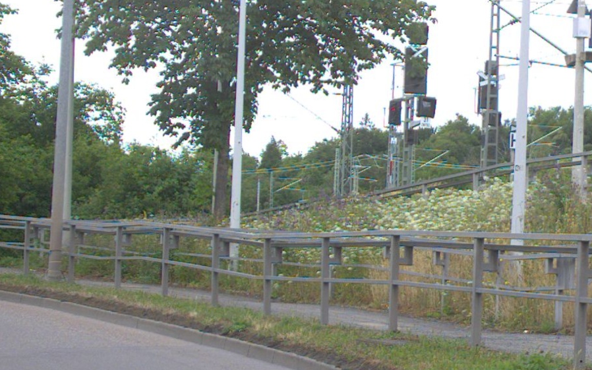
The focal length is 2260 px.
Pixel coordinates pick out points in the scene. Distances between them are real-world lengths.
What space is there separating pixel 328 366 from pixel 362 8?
21.4m

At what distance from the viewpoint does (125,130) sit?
63360mm

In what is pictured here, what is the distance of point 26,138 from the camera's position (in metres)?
62.1

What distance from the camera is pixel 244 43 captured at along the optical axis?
4164 cm

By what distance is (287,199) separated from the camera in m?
41.6

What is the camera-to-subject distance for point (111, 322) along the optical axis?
93.7ft

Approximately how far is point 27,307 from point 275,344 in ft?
30.4

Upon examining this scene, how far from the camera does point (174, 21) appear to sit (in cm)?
4300

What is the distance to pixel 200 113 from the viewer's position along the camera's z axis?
43496mm

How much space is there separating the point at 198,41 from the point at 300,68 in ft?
13.7

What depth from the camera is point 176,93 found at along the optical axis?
142ft

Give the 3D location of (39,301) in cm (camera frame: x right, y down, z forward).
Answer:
(-371, 168, 3287)

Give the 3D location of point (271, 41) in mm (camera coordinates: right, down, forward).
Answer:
(-470, -2751, 43683)

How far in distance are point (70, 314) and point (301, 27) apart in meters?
13.8

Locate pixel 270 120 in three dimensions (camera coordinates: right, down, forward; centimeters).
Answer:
(-48, -123, 4381)

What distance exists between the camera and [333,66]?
138ft
